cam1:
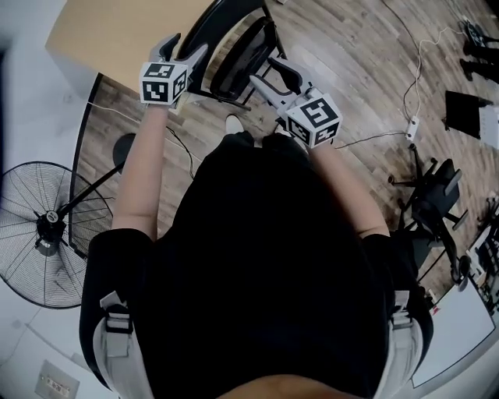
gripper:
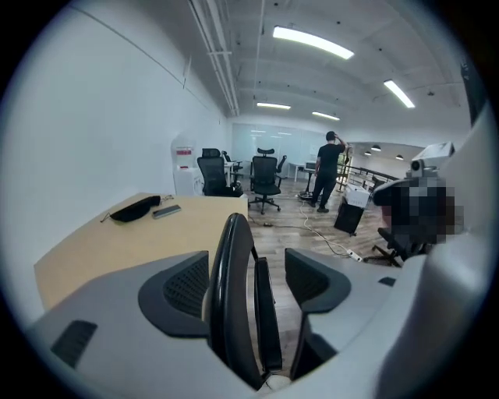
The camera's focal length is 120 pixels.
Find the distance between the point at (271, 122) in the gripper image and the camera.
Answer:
4.81 m
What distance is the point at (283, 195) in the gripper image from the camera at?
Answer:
3.19 m
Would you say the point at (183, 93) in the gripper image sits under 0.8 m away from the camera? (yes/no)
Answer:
No
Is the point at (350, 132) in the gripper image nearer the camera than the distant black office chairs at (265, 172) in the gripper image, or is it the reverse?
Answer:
The distant black office chairs at (265, 172) in the gripper image
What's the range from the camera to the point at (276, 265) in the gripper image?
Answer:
1.14 m
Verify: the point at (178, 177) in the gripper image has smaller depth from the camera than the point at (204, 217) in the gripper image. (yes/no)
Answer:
No
